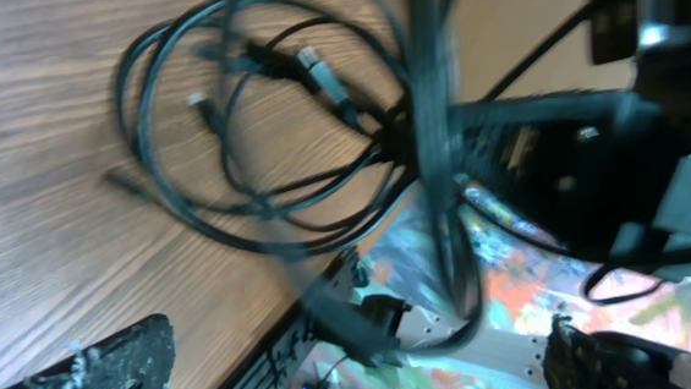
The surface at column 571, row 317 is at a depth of 1018 mm.
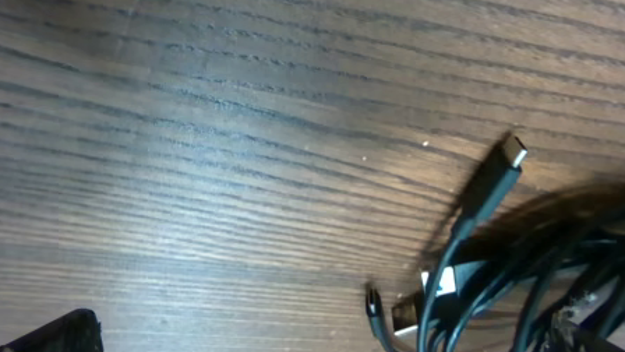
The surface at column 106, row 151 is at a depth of 125 mm.
